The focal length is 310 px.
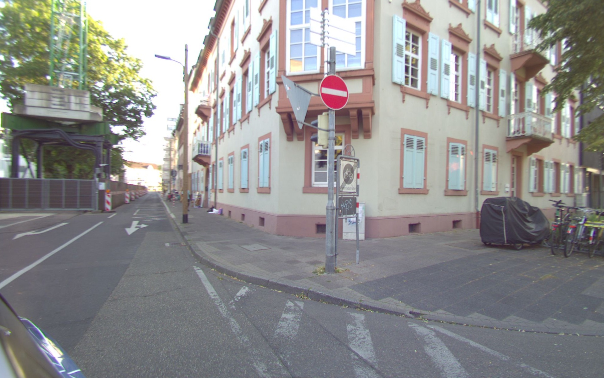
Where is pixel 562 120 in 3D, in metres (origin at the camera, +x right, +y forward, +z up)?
(14.54, 17.22, 3.62)

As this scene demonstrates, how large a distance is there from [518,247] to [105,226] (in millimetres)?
14431

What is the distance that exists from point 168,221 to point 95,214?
6930 millimetres

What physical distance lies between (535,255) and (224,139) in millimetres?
14630

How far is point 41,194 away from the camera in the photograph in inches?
735

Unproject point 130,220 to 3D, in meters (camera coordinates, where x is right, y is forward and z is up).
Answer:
(-8.25, 15.53, -1.57)

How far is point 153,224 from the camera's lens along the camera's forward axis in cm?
1447

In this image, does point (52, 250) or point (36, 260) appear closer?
point (36, 260)

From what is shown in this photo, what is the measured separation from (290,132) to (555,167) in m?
16.4

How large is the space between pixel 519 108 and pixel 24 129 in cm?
3095

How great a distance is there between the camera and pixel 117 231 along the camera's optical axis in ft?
37.9

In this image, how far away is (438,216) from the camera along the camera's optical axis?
10.5 meters

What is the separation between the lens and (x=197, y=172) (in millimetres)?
28294

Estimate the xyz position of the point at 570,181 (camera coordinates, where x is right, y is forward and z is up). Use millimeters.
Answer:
(16163, 18540, 367)

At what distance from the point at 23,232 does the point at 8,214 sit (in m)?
8.75

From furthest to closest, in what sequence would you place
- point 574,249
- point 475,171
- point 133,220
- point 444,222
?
1. point 133,220
2. point 475,171
3. point 444,222
4. point 574,249

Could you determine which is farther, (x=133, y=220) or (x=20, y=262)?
(x=133, y=220)

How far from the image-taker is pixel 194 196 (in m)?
25.5

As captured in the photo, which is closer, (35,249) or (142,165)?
(35,249)

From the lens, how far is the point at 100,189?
19822 mm

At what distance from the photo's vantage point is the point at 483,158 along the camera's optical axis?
485 inches

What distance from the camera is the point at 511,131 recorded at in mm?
13332

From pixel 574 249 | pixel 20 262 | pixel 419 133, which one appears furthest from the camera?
pixel 419 133
